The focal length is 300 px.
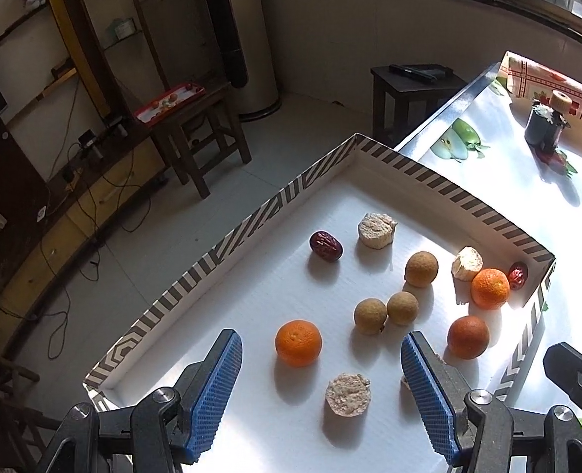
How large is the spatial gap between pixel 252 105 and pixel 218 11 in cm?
65.9

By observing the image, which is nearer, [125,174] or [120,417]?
[120,417]

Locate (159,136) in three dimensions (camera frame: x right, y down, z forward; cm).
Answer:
(-66.4, -50.7, 136.9)

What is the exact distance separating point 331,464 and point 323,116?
184.2 cm

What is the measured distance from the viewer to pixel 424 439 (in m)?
0.156

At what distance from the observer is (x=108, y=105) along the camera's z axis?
4.558ft

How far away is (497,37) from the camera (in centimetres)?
85.8

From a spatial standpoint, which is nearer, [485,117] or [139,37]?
[485,117]

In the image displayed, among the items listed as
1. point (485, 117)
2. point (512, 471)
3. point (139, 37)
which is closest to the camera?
point (512, 471)

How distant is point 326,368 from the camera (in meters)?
0.197

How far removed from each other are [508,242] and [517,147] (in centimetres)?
20.9

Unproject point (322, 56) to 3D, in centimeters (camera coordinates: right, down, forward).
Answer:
(15.7, -107.9, 157.9)

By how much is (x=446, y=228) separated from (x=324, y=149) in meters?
1.380

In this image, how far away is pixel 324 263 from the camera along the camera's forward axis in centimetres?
24.7

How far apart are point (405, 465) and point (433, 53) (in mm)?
1560

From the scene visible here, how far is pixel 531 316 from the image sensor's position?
0.171 meters

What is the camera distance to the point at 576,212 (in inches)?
9.79

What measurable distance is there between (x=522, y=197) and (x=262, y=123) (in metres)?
1.719

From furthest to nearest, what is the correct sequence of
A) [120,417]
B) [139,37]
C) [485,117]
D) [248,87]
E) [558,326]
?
[248,87] > [139,37] > [485,117] > [558,326] > [120,417]

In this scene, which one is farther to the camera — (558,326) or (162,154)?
(162,154)

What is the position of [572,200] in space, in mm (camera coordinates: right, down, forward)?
(351, -58, 259)

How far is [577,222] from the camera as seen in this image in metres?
0.240

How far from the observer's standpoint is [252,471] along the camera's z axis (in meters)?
0.160
